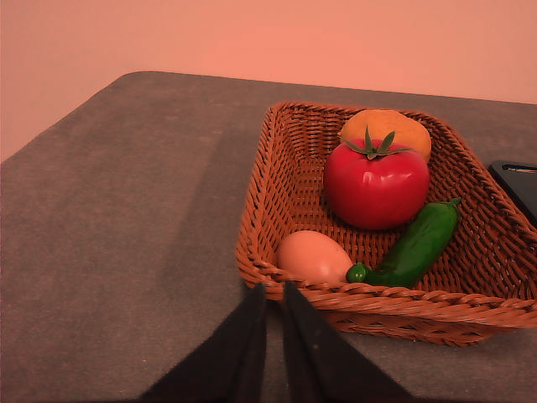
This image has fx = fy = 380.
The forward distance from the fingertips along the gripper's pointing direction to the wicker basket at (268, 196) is 16.7 cm.
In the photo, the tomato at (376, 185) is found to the right of the gripper.
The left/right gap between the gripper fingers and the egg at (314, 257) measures 2.5 cm to the right.
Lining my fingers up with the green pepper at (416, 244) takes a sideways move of 10.4 cm to the right.
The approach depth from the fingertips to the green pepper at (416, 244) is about 15.0 cm.
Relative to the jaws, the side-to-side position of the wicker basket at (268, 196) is 0.6 cm to the left.
